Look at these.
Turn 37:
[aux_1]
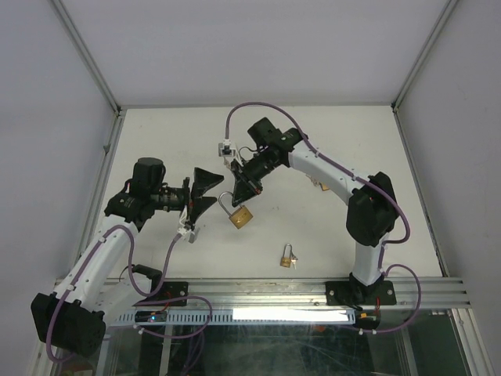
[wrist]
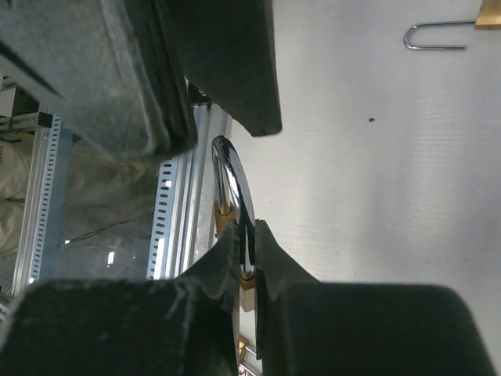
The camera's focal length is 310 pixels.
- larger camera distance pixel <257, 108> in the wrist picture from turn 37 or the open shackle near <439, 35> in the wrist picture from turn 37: the open shackle near <439, 35> in the wrist picture from turn 37
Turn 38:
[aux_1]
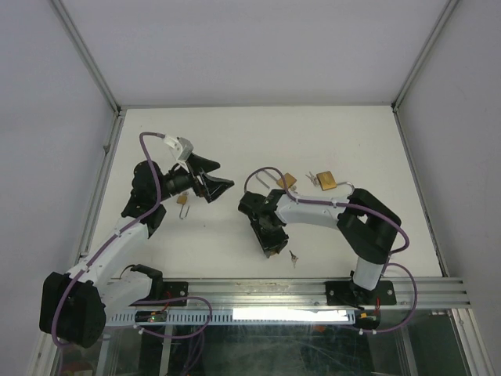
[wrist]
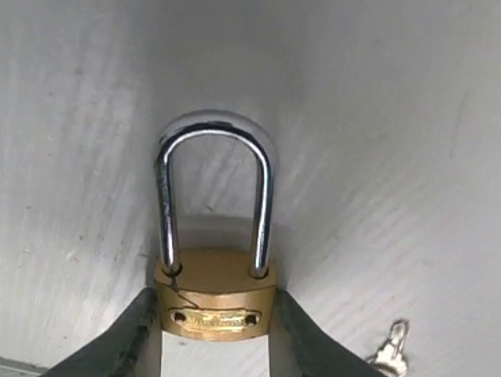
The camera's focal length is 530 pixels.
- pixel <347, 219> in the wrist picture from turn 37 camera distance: 29.8 cm
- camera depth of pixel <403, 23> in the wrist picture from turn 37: 28.7 cm
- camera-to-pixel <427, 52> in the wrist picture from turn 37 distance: 27.4 cm
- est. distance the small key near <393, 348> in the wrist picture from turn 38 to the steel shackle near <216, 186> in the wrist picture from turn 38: 8.8 cm
